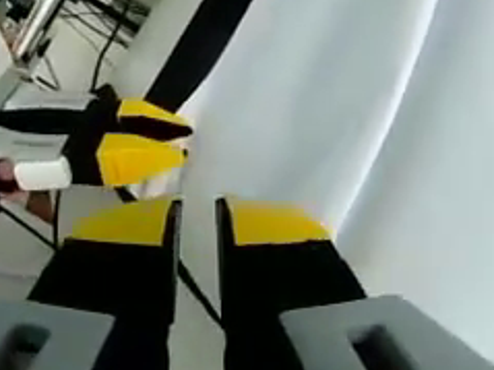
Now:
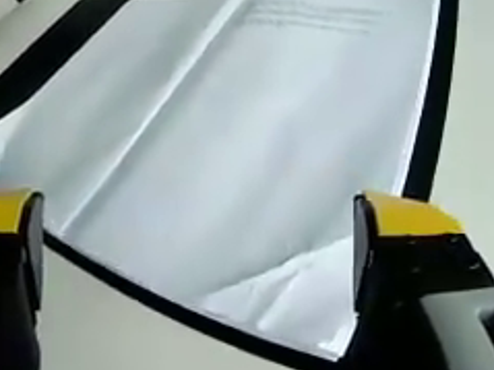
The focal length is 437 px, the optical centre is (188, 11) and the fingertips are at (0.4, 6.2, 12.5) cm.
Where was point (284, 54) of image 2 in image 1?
out of view
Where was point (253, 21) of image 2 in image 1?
out of view
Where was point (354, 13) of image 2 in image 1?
out of view
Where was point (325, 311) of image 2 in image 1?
out of view
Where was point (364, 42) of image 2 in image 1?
out of view
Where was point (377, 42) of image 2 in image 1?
out of view
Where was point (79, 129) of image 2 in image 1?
[303, 74]
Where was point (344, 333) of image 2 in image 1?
out of view
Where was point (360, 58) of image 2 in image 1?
out of view
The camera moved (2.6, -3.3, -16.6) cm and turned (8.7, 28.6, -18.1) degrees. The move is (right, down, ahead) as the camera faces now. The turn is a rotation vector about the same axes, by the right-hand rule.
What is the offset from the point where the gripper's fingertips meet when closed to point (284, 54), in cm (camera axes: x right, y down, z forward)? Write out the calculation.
Match in image 1: out of view, so can't triangulate
Estimated depth ≈ 32.4 cm
Right of the camera = (x - centre x) * depth / focal length = (284 - 188) * 32.4 / 437 = 7.1 cm
Down from the camera = (y - centre y) * depth / focal length = (54 - 11) * 32.4 / 437 = 3.2 cm
Offset = (right, down, depth) - fingertips = (7.1, 3.2, 32.4) - (0.4, 6.2, 12.5) = (6.7, -3.0, 19.9) cm
Between the fingers? no
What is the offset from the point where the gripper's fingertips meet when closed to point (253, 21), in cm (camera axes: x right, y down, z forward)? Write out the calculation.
Match in image 1: out of view, so can't triangulate
Estimated depth ≈ 37.3 cm
Right of the camera = (x - centre x) * depth / focal length = (253 - 188) * 37.3 / 437 = 5.5 cm
Down from the camera = (y - centre y) * depth / focal length = (21 - 11) * 37.3 / 437 = 0.9 cm
Offset = (right, down, depth) - fingertips = (5.5, 0.9, 37.3) - (0.4, 6.2, 12.5) = (5.1, -5.3, 24.8) cm
Between the fingers? no
